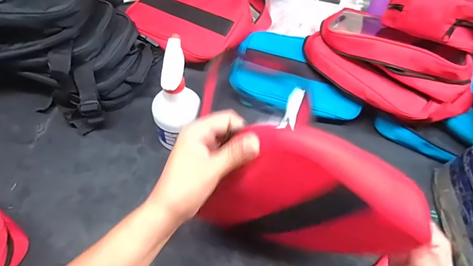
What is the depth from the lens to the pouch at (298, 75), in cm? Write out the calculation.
Edge pixels: (228, 80), (361, 104)
Physical size across the view ≈ 25.8 cm
Apparent size = √((361 - 228)² + (104 - 80)²) = 135 px
Focal length ≈ 310 px
Depth = focal length × physical size / apparent size = 310 × 25.8 / 135 = 59.2 cm
